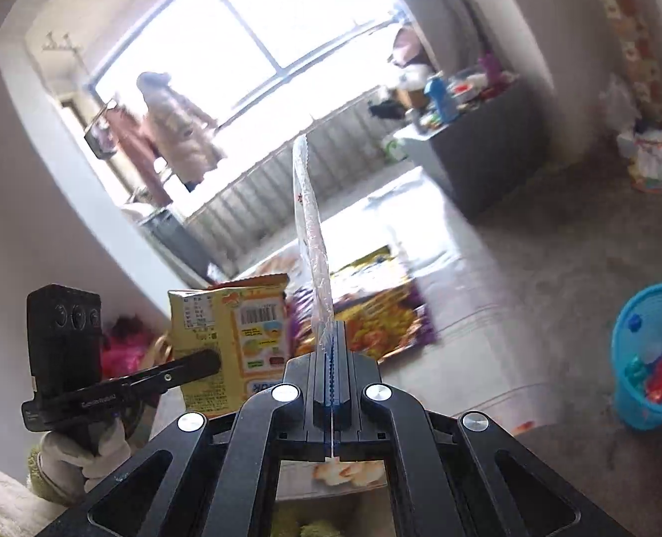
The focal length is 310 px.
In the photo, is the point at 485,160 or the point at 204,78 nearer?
the point at 485,160

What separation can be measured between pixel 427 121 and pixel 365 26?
1.483 metres

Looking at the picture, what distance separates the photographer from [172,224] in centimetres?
191.7

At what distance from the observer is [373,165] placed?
2.378 metres

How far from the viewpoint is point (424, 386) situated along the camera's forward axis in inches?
8.97

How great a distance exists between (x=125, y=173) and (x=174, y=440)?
9.473 ft

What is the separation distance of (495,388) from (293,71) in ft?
7.948

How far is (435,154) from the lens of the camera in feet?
3.251

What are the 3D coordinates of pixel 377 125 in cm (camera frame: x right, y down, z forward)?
(36.6, -113.5, 221.9)

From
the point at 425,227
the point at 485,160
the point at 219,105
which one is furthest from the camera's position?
the point at 219,105

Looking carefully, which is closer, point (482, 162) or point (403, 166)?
point (482, 162)

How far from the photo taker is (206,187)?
2.391 meters

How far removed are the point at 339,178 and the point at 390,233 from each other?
2.115 meters

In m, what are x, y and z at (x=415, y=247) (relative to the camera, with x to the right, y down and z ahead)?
(0.109, -0.026, 0.383)

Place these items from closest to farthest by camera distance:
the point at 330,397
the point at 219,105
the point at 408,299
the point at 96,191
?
the point at 330,397 → the point at 408,299 → the point at 96,191 → the point at 219,105

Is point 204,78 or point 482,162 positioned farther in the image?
point 204,78

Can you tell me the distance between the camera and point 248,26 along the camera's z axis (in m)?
1.813

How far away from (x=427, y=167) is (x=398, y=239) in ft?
2.854

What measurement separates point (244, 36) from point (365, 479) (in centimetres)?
271.7

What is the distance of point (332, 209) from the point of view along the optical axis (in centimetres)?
216.0

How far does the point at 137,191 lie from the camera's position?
7.242 ft

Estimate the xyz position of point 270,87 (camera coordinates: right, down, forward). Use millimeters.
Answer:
(-470, -1383, 2017)

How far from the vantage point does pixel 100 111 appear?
1.502 metres
